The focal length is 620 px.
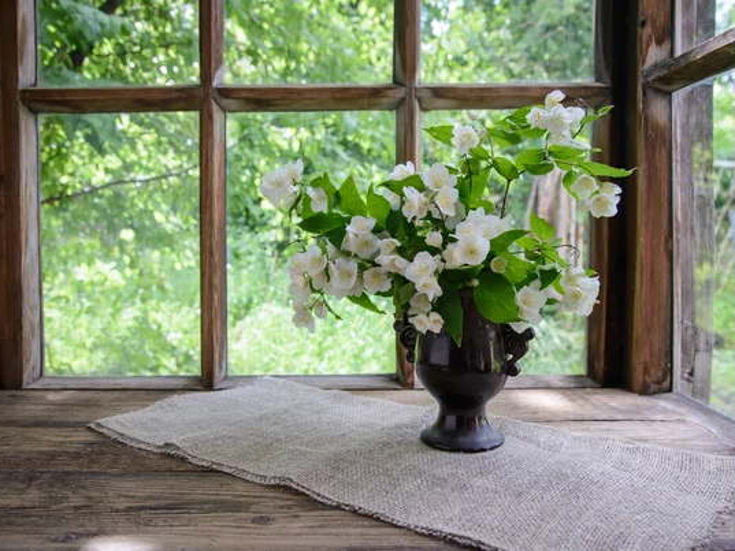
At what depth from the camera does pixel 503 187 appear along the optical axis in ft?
7.32

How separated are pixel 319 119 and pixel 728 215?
108 cm

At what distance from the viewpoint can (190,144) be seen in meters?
1.71

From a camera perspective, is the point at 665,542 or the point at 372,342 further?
the point at 372,342

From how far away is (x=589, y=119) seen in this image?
0.94m

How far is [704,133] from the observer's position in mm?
1443

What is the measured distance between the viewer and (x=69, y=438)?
3.86 feet

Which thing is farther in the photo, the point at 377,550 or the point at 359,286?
the point at 359,286

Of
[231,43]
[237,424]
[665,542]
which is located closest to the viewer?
[665,542]

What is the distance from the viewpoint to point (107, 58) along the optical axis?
5.56ft

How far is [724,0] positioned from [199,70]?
1.22 meters

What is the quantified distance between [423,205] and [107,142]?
1.17m

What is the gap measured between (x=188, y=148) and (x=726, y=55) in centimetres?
129

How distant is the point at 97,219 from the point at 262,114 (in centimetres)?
57

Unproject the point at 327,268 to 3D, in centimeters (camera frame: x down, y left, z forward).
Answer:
(-1, 6, 95)

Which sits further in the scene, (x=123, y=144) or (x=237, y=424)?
(x=123, y=144)

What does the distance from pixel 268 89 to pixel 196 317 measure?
654 millimetres

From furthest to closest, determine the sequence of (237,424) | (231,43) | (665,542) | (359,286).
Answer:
(231,43) > (237,424) > (359,286) > (665,542)

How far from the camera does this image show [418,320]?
92 centimetres

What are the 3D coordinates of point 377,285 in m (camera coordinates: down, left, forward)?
(0.01, -0.01, 0.94)

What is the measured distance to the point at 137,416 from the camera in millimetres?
1284

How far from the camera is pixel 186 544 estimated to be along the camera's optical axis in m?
0.77

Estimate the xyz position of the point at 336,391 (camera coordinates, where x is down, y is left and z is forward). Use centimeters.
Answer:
(27, 7, 145)
